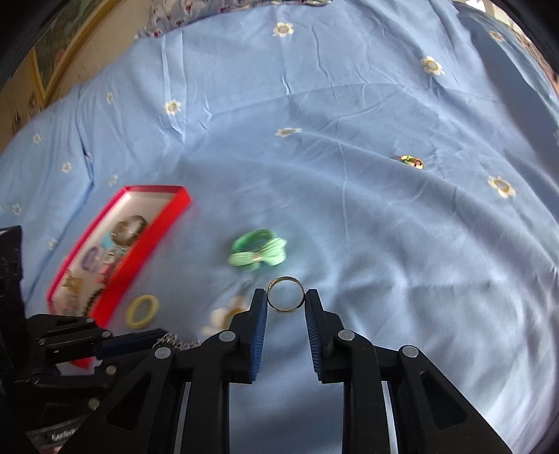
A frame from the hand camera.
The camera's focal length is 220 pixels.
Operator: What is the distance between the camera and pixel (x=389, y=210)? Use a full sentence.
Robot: From the lens, pixel (x=389, y=210) is about 16.6 cm away.
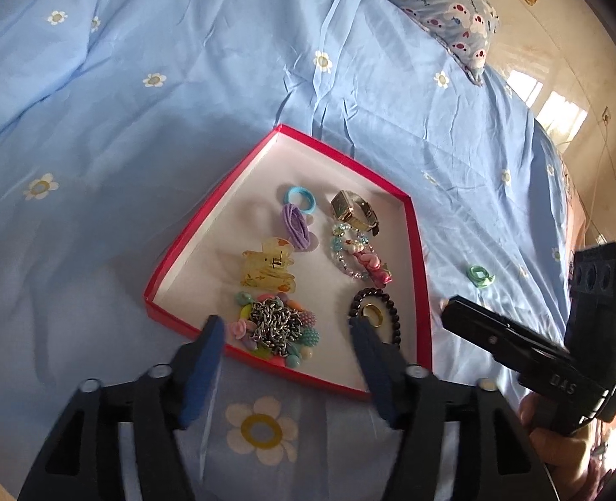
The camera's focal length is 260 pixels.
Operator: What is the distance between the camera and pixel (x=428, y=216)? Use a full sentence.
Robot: From the lens, pixel (x=428, y=216) is about 38.6 cm away.
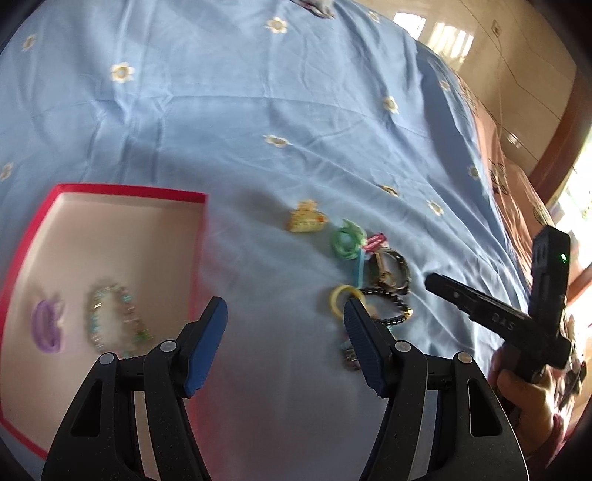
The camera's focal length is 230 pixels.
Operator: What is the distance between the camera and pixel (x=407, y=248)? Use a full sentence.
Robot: From the lens, pixel (x=407, y=248) is about 28.1 cm away.
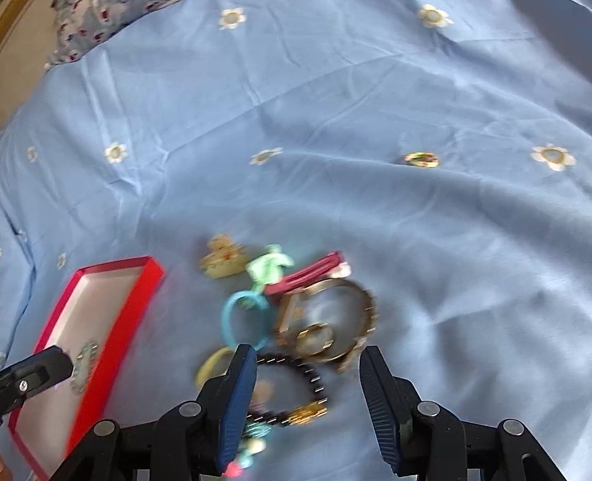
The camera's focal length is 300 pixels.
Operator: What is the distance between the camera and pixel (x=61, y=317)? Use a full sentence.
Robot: From the lens, pixel (x=61, y=317) is about 34.4 cm away.
